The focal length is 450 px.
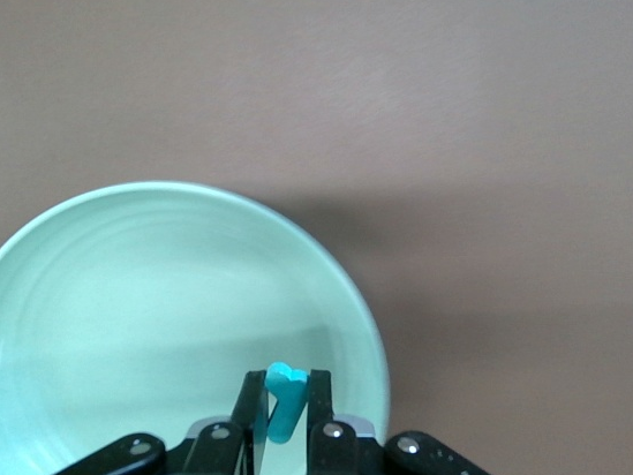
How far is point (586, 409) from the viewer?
0.230m

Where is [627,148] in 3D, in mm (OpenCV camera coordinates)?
(146, -42, 208)

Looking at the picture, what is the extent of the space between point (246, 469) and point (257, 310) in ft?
0.316

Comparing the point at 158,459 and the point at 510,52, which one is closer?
the point at 158,459

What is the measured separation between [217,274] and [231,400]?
0.214 ft

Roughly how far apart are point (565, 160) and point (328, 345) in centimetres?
14.2

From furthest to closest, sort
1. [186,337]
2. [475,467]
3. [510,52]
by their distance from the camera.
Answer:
[186,337] → [510,52] → [475,467]

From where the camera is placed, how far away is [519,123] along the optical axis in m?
0.207

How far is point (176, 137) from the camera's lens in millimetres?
211

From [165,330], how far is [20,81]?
5.42 inches

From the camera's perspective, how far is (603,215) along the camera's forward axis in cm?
21.3

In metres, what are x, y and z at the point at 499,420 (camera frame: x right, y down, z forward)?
(0.095, 0.095, 0.232)

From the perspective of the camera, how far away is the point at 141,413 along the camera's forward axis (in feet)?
0.752

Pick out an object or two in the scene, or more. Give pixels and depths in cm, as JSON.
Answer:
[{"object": "green plate", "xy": [81, 328], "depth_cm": 22.2}, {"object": "teal letter", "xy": [286, 400], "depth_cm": 15.5}]

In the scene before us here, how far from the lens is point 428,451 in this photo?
0.108 m

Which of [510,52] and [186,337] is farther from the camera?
[186,337]

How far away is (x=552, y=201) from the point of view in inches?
8.38

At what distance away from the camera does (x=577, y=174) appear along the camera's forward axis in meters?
0.210
